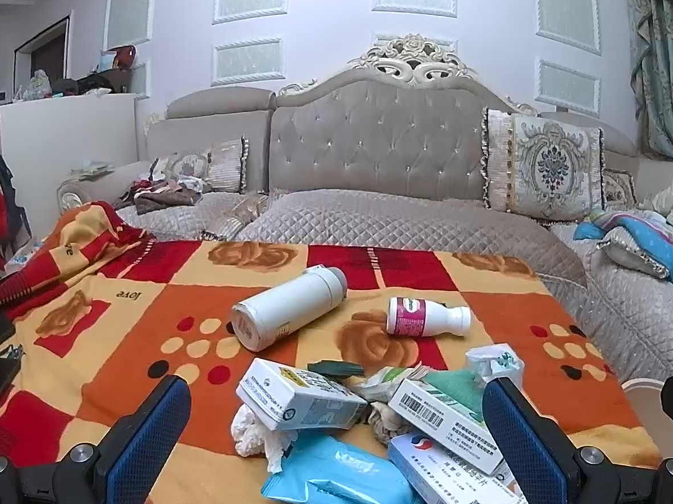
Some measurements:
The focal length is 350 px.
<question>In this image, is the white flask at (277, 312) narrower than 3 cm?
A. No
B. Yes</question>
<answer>A</answer>
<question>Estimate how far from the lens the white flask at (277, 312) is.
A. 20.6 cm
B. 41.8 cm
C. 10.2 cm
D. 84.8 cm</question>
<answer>B</answer>
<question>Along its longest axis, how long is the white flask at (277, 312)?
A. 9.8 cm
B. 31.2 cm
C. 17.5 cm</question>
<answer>C</answer>
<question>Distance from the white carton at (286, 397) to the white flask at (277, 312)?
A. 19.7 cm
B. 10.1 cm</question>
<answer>A</answer>
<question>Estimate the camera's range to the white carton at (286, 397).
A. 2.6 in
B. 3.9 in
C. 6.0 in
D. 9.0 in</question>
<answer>D</answer>
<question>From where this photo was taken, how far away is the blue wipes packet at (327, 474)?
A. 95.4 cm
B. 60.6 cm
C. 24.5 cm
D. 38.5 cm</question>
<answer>C</answer>
